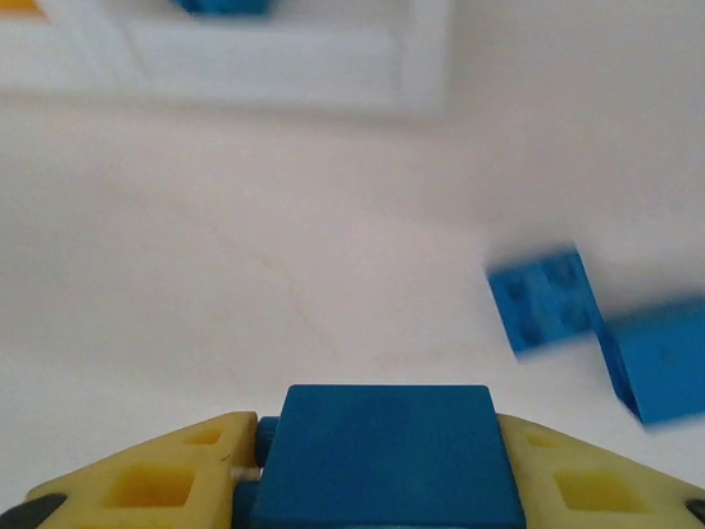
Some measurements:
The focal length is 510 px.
| the blue lego @ [545, 301] grip opening | 0.031 m |
| the blue brick @ [386, 477] z distance from camera | 0.066 m |
| the blue lego @ [545, 301] depth | 0.172 m |
| the blue brick @ [386, 477] ↔ the blue lego @ [545, 301] distance | 0.122 m |
